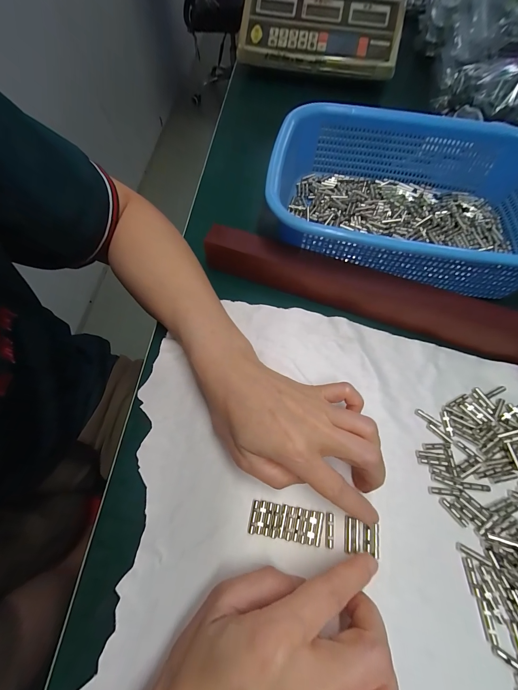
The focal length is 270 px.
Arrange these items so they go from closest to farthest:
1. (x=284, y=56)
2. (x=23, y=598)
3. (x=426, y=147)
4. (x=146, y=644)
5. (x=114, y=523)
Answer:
(x=146, y=644) → (x=114, y=523) → (x=23, y=598) → (x=426, y=147) → (x=284, y=56)

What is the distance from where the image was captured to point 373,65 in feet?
1.401

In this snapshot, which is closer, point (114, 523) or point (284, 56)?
point (114, 523)

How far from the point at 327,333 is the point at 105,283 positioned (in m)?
0.384

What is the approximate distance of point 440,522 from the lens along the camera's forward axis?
0.191 meters

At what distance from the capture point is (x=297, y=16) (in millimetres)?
426

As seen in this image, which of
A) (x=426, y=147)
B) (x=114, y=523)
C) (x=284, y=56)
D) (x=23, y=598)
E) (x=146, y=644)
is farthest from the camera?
(x=284, y=56)

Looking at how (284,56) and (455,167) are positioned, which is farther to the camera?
(284,56)

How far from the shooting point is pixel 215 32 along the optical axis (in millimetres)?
1497

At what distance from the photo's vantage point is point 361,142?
1.061ft

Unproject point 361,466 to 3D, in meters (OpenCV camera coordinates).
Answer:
(0.064, 0.076, 0.168)

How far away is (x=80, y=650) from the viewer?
15.8 centimetres

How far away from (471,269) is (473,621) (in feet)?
0.825

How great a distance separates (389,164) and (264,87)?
0.301 meters

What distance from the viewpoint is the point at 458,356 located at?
24.9 cm

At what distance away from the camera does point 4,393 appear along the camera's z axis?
0.631 feet

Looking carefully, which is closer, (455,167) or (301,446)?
(301,446)

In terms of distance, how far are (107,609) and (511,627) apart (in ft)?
0.815

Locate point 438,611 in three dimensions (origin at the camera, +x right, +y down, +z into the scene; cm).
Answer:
(11.4, 16.9, 17.1)

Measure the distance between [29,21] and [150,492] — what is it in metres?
1.498

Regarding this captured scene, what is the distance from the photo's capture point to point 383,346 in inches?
9.88

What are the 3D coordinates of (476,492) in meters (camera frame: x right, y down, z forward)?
(0.159, 0.108, 0.197)

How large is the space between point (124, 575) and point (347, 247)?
0.965 feet
